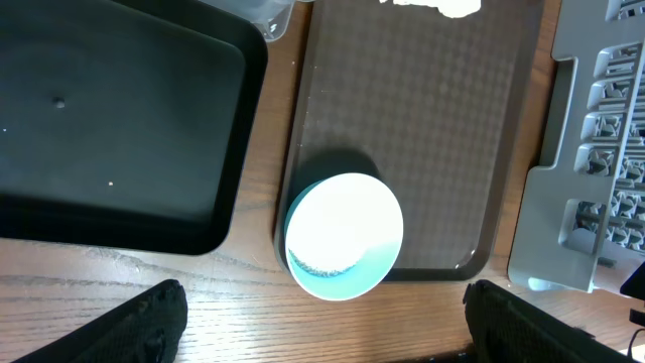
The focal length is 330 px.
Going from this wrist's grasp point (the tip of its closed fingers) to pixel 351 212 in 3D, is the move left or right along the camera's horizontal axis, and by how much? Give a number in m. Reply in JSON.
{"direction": "right", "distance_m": 0.028}

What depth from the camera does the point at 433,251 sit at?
1.332 ft

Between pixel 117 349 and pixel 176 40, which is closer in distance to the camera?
pixel 117 349

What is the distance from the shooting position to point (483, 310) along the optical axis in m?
0.085

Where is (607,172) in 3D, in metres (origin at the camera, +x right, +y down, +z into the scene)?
(0.333, -0.011, 0.382)

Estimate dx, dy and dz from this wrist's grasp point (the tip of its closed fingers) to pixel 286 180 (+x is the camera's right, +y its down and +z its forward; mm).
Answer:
(-35, -35, 214)

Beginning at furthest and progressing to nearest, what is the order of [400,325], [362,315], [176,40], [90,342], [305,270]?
[400,325] > [362,315] > [305,270] > [176,40] > [90,342]

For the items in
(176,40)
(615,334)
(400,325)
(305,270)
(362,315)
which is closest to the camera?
(176,40)

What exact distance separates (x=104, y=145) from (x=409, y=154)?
293mm

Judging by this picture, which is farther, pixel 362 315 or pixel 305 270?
pixel 362 315

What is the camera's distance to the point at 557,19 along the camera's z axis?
444 mm

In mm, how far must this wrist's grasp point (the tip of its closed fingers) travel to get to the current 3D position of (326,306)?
278

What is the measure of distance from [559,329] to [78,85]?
0.307 m

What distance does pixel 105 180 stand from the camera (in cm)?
25.6

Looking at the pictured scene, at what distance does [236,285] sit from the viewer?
1.021ft

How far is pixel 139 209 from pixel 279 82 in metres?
0.163

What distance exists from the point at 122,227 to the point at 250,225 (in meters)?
0.104

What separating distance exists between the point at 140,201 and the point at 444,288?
36.6cm

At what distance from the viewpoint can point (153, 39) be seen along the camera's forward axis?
256mm

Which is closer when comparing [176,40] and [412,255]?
[176,40]

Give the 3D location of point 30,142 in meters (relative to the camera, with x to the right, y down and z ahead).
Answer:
(-0.213, -0.028, 0.234)

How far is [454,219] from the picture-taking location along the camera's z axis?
1.351ft

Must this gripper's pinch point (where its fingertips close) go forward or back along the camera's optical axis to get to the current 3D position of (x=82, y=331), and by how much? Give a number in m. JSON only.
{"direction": "back", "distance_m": 0.030}

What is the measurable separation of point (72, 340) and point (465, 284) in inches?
17.99

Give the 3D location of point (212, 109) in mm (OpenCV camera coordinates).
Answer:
(-97, -62, 280)

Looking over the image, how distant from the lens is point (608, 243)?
399mm

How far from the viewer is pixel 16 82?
227 mm
